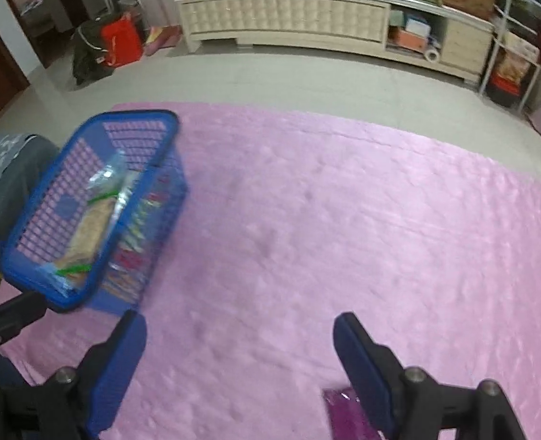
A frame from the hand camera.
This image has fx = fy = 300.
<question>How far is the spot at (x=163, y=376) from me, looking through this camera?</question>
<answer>Approximately 28.8 centimeters.</answer>
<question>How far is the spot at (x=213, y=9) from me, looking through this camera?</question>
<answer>Approximately 129.3 centimeters.</answer>
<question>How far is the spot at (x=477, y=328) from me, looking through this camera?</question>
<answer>Approximately 29.1 centimeters.</answer>
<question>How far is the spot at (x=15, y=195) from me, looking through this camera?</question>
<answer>Approximately 54.6 centimeters.</answer>
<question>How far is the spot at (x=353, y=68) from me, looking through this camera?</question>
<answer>Approximately 133.4 centimeters.</answer>
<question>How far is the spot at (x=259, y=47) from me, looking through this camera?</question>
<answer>Approximately 150.2 centimeters.</answer>
